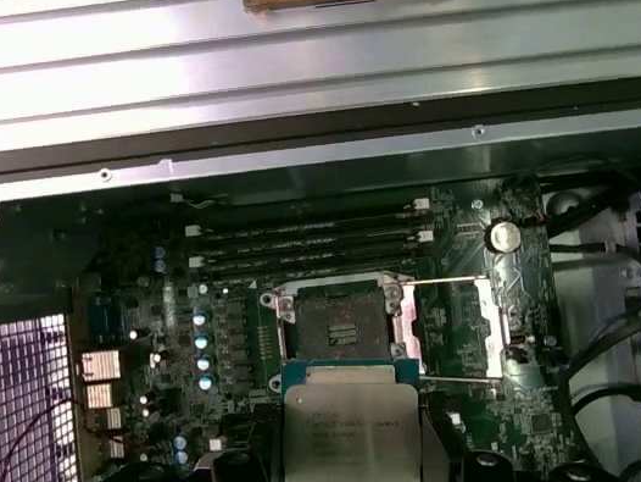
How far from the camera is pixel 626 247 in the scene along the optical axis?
0.333 meters

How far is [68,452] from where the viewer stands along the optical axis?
0.277 m

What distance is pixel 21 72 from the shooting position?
13.91 inches

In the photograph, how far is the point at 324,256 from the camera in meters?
0.321

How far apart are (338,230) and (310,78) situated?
0.380ft

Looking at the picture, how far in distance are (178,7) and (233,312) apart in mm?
228

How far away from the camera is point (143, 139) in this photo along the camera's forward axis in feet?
0.578

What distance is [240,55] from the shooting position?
1.152 ft

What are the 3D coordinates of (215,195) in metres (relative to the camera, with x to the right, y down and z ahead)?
(-0.067, -0.029, 0.310)

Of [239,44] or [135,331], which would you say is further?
[239,44]

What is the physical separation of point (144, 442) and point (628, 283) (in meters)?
0.341

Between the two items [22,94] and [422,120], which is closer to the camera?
[422,120]

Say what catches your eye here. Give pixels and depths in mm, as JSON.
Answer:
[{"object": "cpu cover", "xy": [453, 326], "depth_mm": 318}]

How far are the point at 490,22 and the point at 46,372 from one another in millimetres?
367

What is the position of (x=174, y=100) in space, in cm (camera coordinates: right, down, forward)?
(-10.6, -10.2, 35.0)

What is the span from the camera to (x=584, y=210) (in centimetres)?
32.7

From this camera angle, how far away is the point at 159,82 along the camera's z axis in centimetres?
35.1

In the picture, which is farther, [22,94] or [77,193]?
[22,94]
